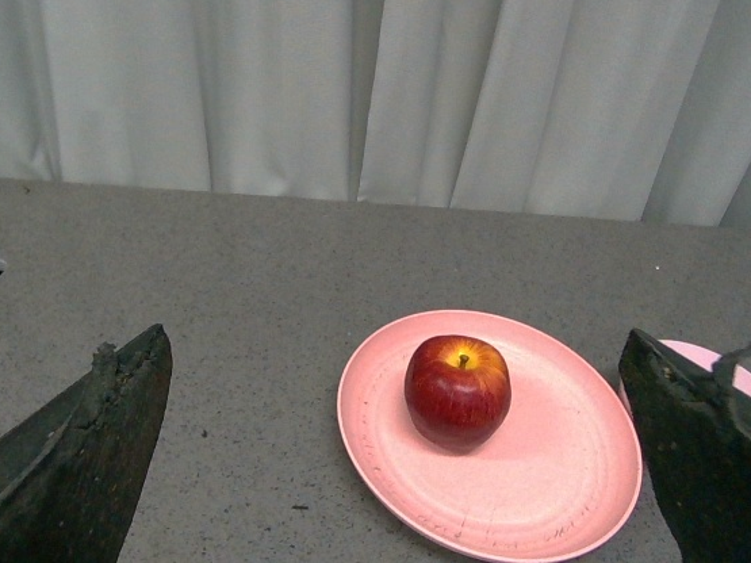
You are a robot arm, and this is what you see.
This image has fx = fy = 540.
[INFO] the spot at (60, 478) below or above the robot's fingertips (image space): Below
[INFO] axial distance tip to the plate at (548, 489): 168 mm
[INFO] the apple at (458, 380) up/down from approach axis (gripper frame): 202 mm down
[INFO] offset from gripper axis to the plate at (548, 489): 139 mm to the right / 277 mm down
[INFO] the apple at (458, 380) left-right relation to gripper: Right
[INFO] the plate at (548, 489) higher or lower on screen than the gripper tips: Lower
